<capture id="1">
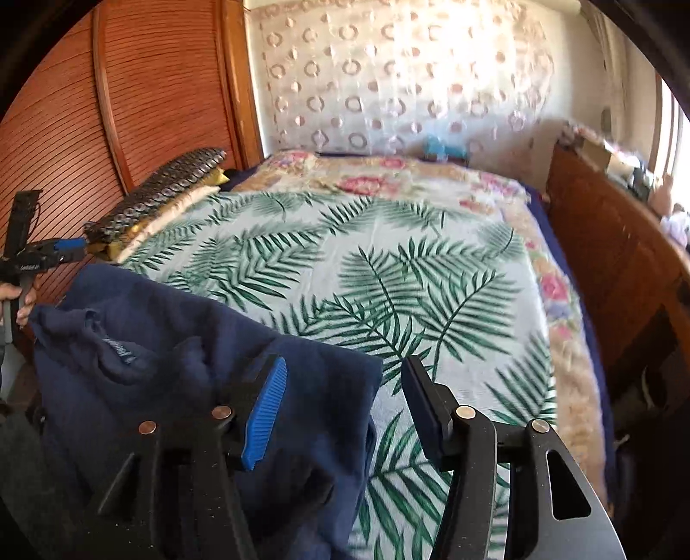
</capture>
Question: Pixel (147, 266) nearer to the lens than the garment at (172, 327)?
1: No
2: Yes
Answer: 1

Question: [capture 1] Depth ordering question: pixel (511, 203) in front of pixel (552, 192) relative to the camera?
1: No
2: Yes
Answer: 2

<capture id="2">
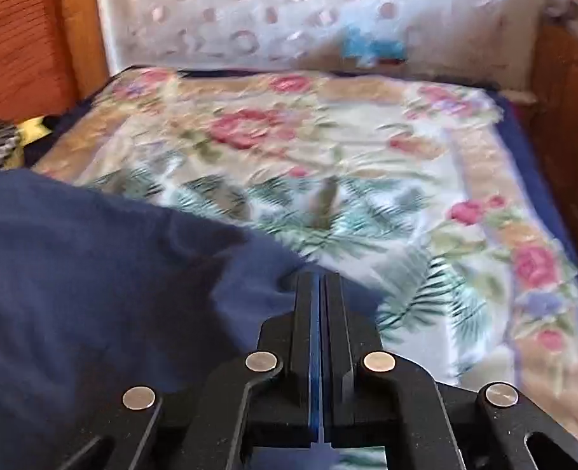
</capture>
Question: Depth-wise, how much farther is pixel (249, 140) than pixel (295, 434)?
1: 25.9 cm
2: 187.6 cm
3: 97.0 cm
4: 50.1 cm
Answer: 3

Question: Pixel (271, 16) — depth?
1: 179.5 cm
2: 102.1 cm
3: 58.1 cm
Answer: 1

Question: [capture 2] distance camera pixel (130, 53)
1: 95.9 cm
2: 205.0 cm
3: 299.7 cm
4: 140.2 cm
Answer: 2

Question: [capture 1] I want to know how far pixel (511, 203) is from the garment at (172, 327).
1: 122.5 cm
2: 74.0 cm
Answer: 1

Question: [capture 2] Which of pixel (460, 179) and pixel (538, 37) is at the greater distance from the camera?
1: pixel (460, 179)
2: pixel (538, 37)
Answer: 2

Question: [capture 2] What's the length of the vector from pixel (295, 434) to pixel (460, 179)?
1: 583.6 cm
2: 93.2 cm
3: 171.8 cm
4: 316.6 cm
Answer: 2

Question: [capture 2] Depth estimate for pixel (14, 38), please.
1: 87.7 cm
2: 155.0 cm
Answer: 1

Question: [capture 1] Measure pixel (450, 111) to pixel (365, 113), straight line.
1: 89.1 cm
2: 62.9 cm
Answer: 2

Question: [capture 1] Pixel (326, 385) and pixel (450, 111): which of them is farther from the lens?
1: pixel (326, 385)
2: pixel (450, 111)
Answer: 2

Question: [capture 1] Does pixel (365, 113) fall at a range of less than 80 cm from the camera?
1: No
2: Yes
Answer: 1

